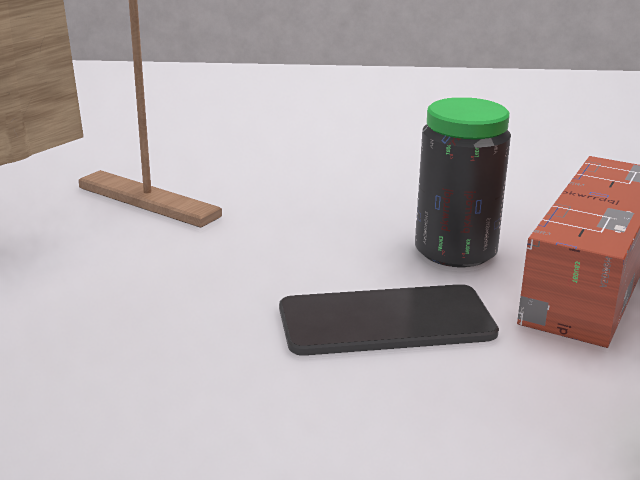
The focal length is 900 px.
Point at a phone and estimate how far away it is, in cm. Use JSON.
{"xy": [385, 319], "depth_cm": 67.5}
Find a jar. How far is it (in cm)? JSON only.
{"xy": [462, 181], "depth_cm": 72.8}
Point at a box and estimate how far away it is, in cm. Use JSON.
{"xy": [585, 255], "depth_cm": 63.8}
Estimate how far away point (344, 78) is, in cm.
127.6
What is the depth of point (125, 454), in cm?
54.6
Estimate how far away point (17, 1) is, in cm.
68.4
